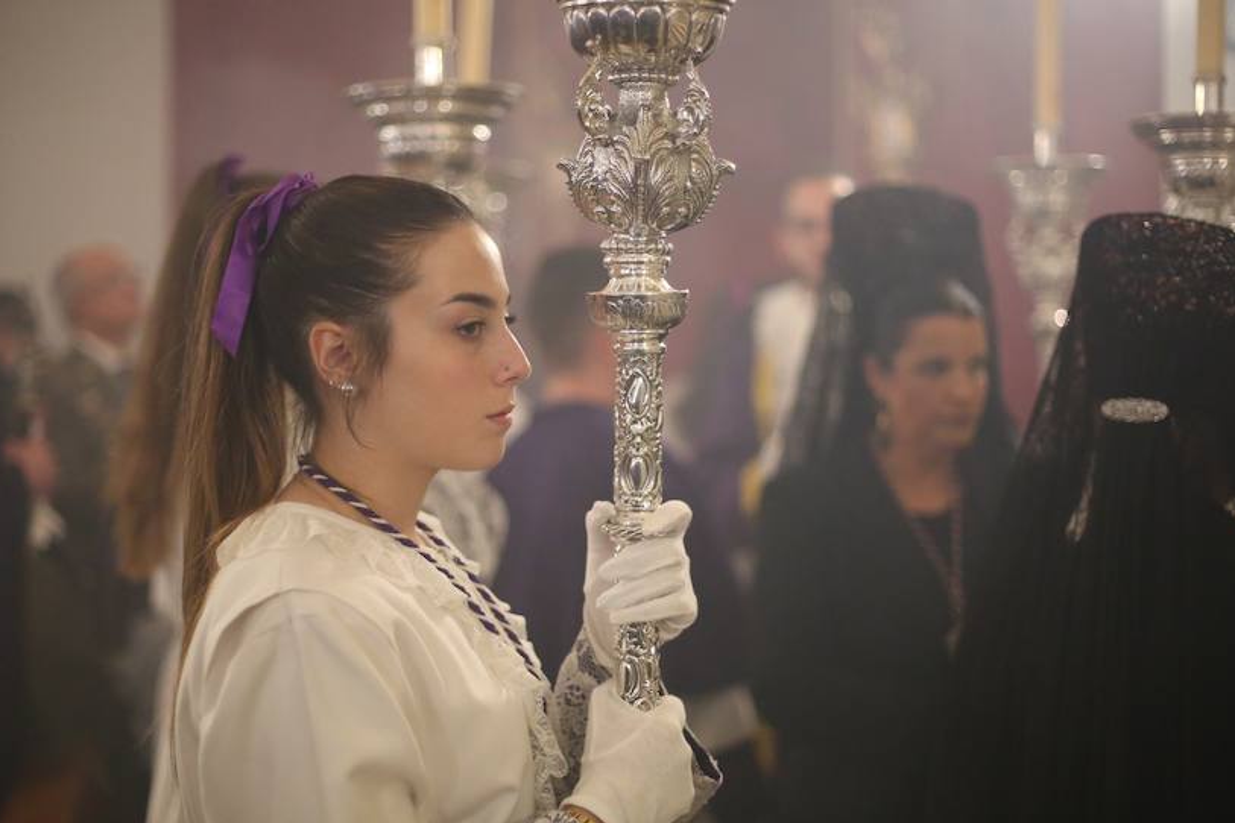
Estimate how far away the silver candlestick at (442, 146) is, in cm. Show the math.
Endpoints: (347, 87), (498, 225)
Real size ≈ 30.1 cm
Size in pixels = √((498 - 347)² + (225 - 87)²) = 205 px
Focal length ≈ 1590 px
Depth = focal length × real size / size in pixels = 1590 × 30.1 / 205 = 233.5 cm
